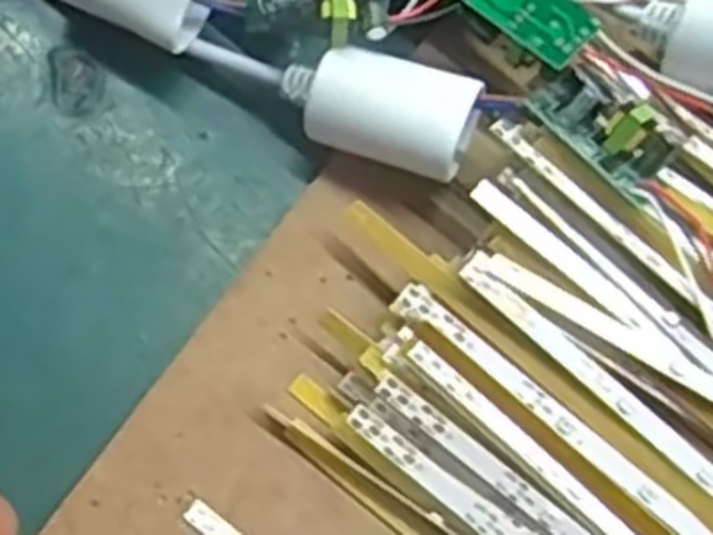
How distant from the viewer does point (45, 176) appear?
290mm

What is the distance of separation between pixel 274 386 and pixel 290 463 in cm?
2.1

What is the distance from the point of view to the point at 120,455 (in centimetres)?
26.3

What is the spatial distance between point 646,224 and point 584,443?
0.057 m

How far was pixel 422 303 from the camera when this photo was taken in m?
0.267

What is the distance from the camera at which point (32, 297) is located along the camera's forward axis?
0.274 metres

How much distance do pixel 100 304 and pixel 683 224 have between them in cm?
15.3

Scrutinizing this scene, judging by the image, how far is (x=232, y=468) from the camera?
0.878 feet

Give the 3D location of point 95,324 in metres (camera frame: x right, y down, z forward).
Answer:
(-0.070, 0.015, 0.276)

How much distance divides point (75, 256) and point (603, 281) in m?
0.139

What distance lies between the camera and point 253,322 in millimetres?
282

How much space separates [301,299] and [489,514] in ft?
0.248

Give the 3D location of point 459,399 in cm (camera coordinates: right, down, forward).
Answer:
(2.5, 3.3, 26.3)

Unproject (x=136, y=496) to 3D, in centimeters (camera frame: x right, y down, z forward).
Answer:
(-5.6, 5.8, 26.0)

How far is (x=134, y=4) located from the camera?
285 millimetres

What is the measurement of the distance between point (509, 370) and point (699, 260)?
0.054m

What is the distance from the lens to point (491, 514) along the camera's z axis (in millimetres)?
260

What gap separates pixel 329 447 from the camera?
27.2 cm
